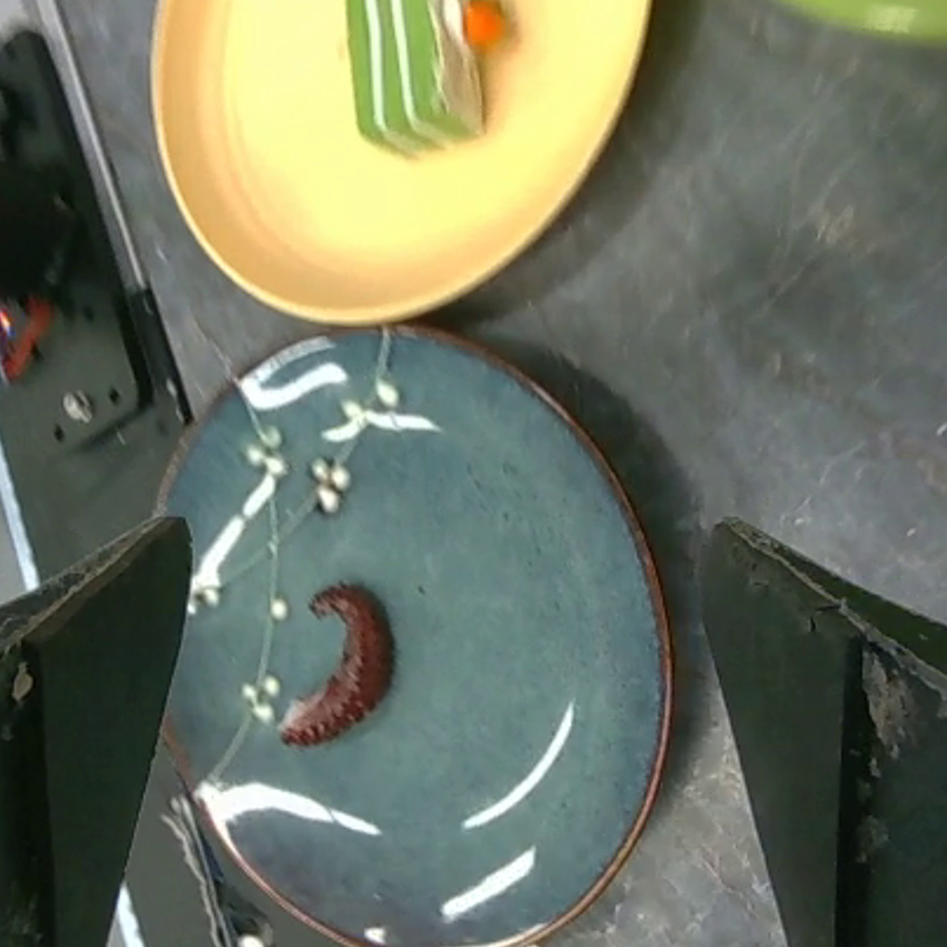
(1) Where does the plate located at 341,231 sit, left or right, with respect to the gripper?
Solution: Horizontally, the plate located at 341,231 is offset from the gripper to the left.
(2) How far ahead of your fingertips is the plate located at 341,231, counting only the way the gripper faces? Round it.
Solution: The axial distance from the jaws to the plate located at 341,231 is 0.19 m.
